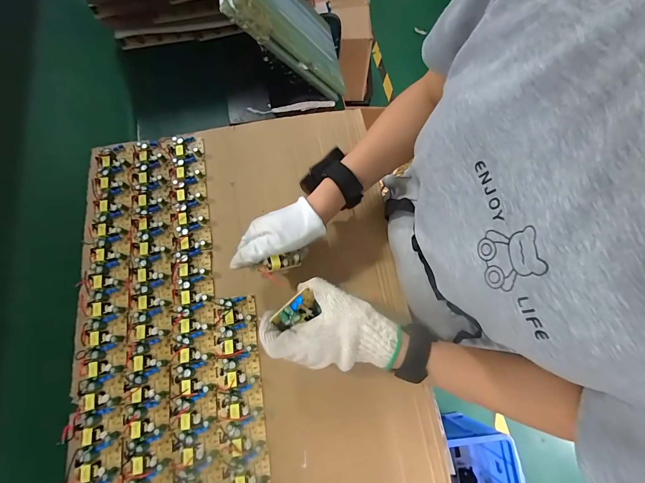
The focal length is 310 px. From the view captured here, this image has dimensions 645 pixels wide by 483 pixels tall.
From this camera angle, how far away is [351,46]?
1012 millimetres

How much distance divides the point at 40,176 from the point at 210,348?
102.9 cm

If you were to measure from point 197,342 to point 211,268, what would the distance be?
0.305 feet

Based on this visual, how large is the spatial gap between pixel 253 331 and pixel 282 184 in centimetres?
20.7

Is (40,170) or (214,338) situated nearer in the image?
(214,338)

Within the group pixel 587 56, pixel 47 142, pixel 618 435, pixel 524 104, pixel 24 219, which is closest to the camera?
pixel 587 56

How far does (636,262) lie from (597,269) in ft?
0.057

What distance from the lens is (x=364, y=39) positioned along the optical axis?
3.291ft

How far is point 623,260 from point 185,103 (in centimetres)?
75.8

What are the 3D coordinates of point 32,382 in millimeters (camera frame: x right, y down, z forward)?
(-641, 312, 701)

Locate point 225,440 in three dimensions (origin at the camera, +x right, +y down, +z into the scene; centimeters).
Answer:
(-10.8, 22.2, 35.3)

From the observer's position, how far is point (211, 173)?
0.457 meters

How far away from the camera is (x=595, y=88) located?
159mm

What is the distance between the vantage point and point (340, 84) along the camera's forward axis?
1.883 feet

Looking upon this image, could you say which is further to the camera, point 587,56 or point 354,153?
point 354,153

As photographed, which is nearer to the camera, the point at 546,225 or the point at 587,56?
the point at 587,56

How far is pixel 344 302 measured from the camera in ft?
1.033

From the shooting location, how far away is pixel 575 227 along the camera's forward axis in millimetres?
178

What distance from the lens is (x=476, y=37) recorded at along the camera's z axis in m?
0.220

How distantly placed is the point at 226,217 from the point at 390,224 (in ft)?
0.736

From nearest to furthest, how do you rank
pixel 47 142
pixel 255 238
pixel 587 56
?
pixel 587 56
pixel 255 238
pixel 47 142

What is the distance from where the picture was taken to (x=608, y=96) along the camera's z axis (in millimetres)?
156

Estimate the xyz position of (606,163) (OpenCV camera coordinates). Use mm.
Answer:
(144, -40, 158)
